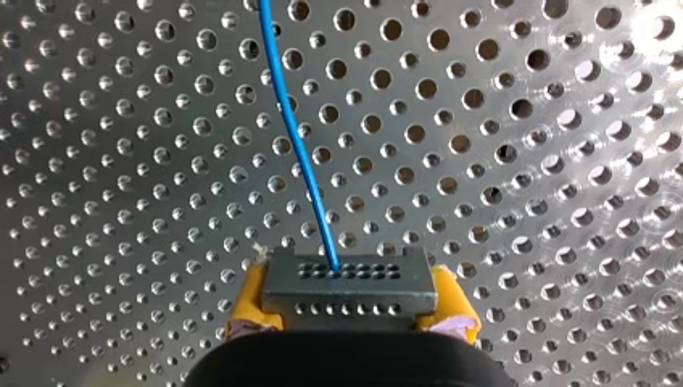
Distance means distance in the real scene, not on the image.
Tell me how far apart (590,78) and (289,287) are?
0.494 ft

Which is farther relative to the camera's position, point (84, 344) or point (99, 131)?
point (84, 344)

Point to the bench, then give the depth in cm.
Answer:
(546, 145), 20.3 cm

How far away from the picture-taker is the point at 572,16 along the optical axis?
0.594 feet

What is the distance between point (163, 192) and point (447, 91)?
0.489 feet

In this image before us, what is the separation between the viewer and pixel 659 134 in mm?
193

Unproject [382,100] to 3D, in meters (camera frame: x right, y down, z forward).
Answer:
(0.017, -0.046, 0.210)

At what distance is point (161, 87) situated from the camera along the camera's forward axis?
8.75 inches

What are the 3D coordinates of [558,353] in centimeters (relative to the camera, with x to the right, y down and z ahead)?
(10.7, 7.3, 24.4)

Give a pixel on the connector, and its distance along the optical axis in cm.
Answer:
[347,279], 11.7 cm

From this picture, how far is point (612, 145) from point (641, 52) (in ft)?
0.121

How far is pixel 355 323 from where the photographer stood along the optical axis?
0.116 metres

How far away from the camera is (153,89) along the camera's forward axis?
223 mm

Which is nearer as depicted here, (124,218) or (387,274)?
(387,274)

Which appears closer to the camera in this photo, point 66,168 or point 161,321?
point 66,168

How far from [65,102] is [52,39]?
0.094 feet

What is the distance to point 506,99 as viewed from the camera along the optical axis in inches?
7.83

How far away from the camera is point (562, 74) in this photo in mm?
191

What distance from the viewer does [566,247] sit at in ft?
0.722
